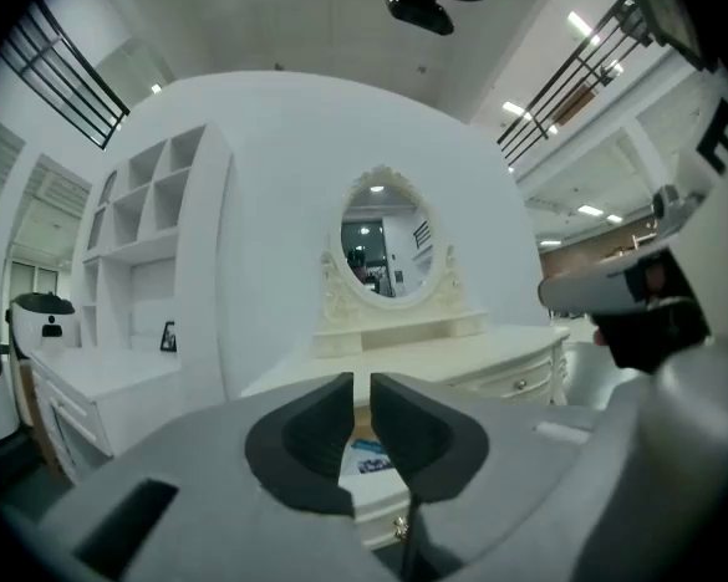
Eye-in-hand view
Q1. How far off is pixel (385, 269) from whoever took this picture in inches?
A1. Roughly 33.4 in from the viewpoint.

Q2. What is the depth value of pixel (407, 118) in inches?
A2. 37.7 in from the camera.

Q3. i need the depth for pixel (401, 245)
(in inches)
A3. Roughly 34.3 in.

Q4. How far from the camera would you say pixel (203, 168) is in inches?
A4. It's 23.2 in away.

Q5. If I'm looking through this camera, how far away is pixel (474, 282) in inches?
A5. The depth is 34.1 in.

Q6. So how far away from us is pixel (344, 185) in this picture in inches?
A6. Approximately 33.3 in.

